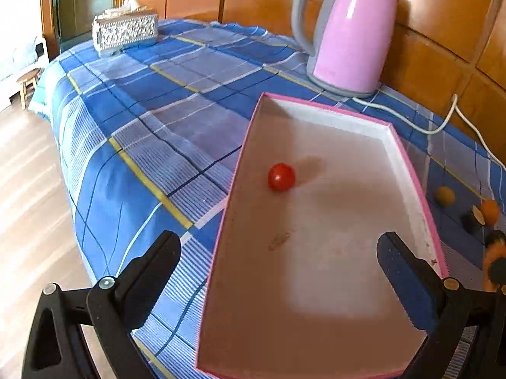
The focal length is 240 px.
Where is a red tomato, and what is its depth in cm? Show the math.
Location: (281, 175)
Edges: (268, 177), (295, 177)
Size in pixels = 295 − 268 = 27 px
Actual size ≈ 2.4 cm
Depth = focal length × actual size ÷ size in pixels = 240 × 2.4 ÷ 27 = 21.3 cm
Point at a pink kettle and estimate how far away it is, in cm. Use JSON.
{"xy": [355, 21], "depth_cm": 31.1}
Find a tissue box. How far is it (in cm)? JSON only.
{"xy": [119, 30], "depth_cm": 38.3}
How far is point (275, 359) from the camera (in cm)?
11.2
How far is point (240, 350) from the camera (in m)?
0.113
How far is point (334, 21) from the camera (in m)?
0.325
